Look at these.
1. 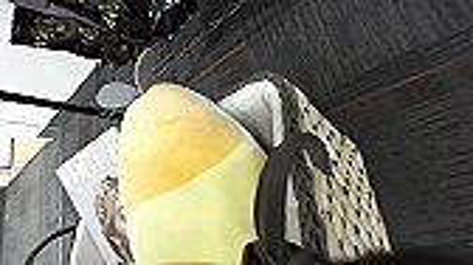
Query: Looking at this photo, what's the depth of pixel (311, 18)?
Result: Pixel (311, 18) appears at a camera distance of 60.1 centimetres.
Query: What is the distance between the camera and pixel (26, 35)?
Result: The distance from the camera to pixel (26, 35) is 56.3 centimetres.
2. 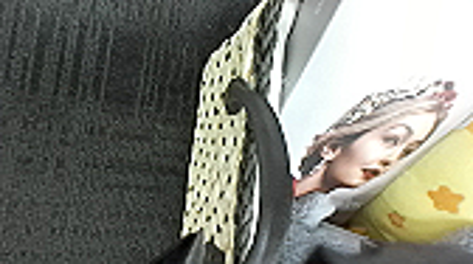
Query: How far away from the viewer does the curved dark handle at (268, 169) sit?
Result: The z-distance from the camera to the curved dark handle at (268, 169) is 11.1 centimetres.
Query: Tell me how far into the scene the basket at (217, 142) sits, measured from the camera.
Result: The camera sees the basket at (217, 142) at a depth of 23.0 centimetres.
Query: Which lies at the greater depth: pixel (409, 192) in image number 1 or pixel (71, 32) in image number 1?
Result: Between pixel (409, 192) in image number 1 and pixel (71, 32) in image number 1, the one lying at greater depth is pixel (71, 32) in image number 1.
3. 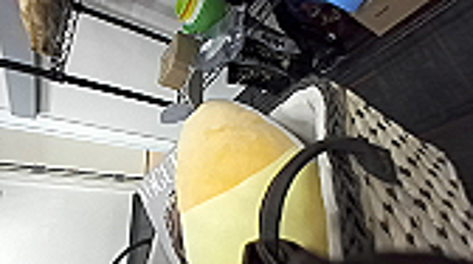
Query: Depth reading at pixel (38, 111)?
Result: Seen from the camera, pixel (38, 111) lies at a depth of 93.2 centimetres.
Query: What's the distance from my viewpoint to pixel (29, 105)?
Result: The photo places pixel (29, 105) at a depth of 87.7 centimetres.
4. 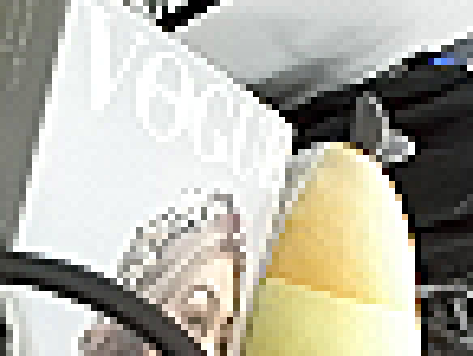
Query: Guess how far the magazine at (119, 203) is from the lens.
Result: The distance between the camera and the magazine at (119, 203) comes out to 21.1 centimetres.
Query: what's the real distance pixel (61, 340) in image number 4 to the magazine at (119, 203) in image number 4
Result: The segment joining pixel (61, 340) in image number 4 and the magazine at (119, 203) in image number 4 has a length of 5.6 centimetres.
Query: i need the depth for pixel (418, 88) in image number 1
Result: Pixel (418, 88) in image number 1 appears at a camera distance of 44.3 centimetres.
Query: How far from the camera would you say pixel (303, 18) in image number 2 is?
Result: The photo places pixel (303, 18) in image number 2 at a depth of 15.6 centimetres.
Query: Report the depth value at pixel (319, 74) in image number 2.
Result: The distance from the camera to pixel (319, 74) in image number 2 is 15.7 centimetres.
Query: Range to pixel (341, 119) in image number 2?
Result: The distance from the camera to pixel (341, 119) in image number 2 is 18.4 centimetres.
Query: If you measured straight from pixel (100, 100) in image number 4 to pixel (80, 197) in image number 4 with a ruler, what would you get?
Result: The vector from pixel (100, 100) in image number 4 to pixel (80, 197) in image number 4 has a length of 3.5 centimetres.
